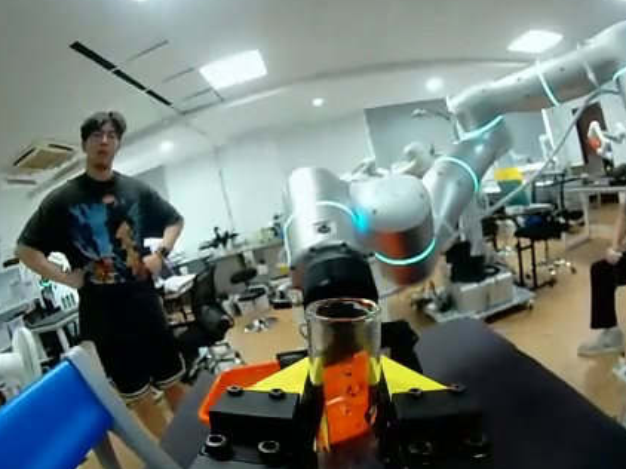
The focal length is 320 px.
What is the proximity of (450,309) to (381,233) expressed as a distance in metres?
2.092

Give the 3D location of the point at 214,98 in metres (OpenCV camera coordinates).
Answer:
(-1.214, -1.629, 3.426)

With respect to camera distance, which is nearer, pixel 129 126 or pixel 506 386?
pixel 506 386

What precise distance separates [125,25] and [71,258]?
5.719 ft

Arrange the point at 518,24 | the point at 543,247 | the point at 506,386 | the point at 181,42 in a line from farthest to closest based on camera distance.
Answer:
the point at 543,247, the point at 518,24, the point at 181,42, the point at 506,386

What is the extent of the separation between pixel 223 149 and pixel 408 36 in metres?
3.520

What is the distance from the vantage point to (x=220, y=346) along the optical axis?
8.928ft

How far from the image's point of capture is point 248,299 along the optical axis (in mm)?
3186

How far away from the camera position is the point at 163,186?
206.89 inches

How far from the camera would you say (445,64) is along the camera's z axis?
3.522 metres

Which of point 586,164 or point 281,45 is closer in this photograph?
point 281,45

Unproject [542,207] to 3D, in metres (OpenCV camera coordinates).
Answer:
(1.798, -0.232, 2.008)

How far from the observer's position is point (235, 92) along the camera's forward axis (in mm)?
3440

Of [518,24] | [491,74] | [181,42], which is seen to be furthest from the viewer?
[491,74]

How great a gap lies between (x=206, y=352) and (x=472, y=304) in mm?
2206

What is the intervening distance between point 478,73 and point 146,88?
443.5cm

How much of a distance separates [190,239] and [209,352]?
3.214m

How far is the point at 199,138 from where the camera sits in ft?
14.715

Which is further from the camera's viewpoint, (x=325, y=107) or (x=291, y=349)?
(x=325, y=107)

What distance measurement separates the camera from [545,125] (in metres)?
4.504

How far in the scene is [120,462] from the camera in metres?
1.247

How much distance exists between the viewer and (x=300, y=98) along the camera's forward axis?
156.10 inches

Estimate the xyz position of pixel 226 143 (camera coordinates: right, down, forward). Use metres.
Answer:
(-1.506, -1.560, 5.123)
